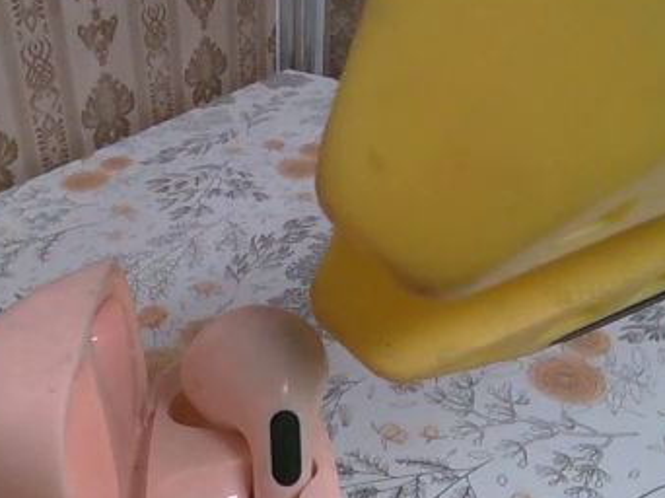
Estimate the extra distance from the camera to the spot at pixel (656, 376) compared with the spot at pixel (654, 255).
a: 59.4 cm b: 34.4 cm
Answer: b
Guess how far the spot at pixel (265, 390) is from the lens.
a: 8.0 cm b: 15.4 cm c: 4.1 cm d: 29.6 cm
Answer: a
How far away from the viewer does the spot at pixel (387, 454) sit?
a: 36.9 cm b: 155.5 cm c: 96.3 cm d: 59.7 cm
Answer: a
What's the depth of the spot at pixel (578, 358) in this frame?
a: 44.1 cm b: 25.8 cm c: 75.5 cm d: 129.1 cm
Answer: a
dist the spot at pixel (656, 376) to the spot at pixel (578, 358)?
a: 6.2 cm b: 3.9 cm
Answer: b
